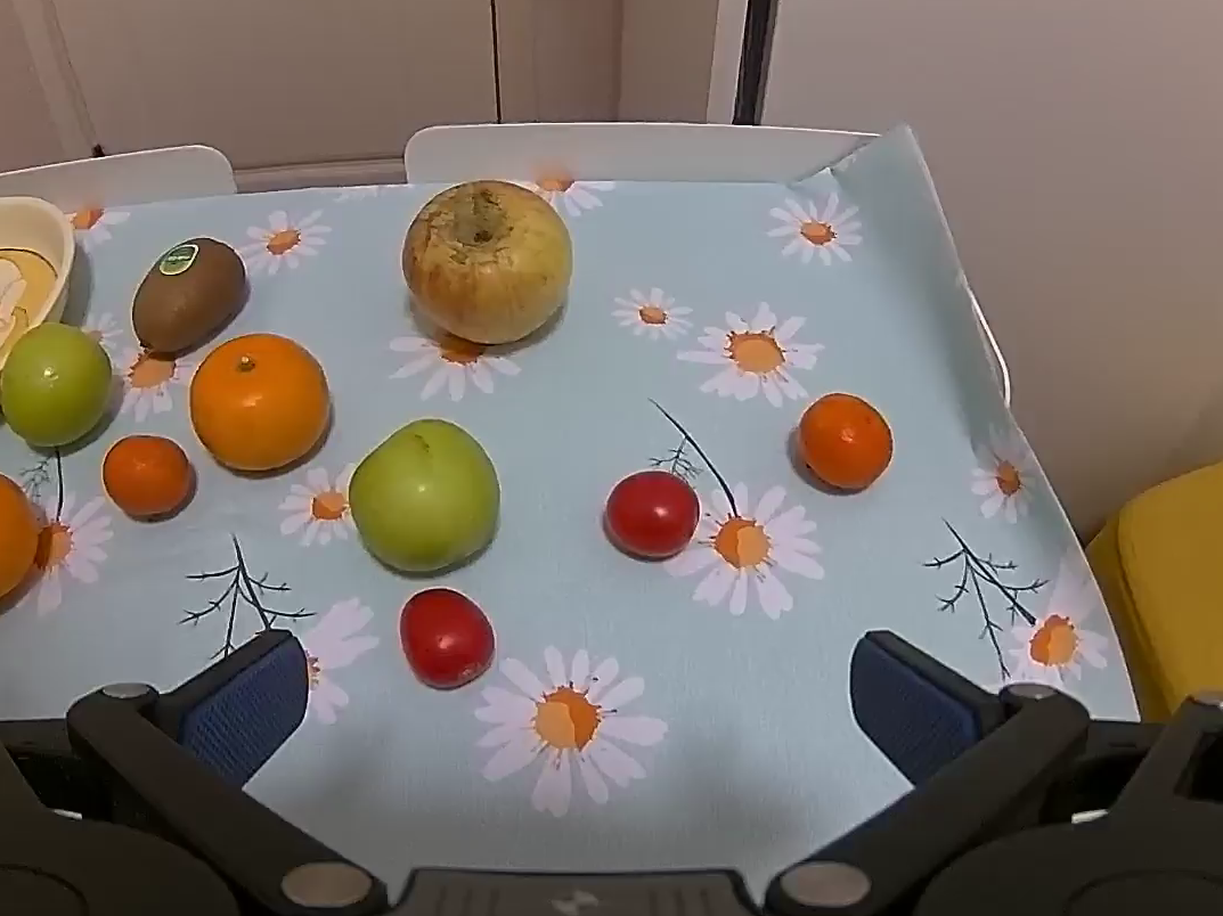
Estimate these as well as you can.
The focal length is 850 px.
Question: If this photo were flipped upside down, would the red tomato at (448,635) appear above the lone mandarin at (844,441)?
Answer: Yes

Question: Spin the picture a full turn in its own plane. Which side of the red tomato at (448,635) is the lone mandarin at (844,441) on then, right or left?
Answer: Right

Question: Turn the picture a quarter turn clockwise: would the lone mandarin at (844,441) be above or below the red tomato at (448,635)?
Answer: Below

